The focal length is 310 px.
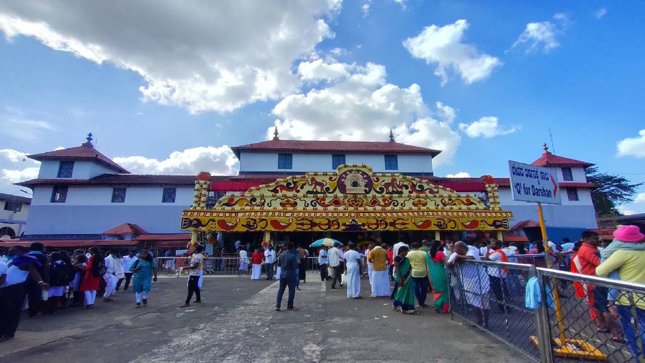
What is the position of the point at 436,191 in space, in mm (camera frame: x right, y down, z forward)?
(6521, 564, 17938)

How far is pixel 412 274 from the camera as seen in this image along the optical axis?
7.20 meters

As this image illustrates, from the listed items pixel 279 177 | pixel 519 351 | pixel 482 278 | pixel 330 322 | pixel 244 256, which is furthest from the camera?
pixel 279 177

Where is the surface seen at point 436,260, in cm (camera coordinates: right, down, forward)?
(243, 170, 669)

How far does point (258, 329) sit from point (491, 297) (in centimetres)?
403

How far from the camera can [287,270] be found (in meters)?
7.49

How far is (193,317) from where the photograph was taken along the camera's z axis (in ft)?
22.4

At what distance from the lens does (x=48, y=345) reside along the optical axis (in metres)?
5.15

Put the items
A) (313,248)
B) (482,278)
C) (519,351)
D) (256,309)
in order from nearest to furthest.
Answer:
(519,351) → (482,278) → (256,309) → (313,248)

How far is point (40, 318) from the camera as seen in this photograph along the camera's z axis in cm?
714

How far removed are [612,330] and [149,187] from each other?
91.6ft

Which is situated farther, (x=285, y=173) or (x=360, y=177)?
(x=285, y=173)

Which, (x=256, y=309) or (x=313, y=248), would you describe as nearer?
(x=256, y=309)

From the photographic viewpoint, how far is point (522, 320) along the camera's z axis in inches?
162

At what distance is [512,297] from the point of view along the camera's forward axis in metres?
4.36

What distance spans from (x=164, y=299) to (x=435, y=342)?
7.80m

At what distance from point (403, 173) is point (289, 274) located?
811 inches

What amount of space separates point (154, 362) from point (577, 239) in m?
29.1

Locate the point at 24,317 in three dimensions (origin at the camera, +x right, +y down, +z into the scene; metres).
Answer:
(-6.87, 3.15, 7.22)

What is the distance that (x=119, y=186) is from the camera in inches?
992

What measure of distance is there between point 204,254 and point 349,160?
1402 cm

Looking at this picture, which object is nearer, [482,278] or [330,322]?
[482,278]

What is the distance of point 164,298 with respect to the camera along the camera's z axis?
31.0ft
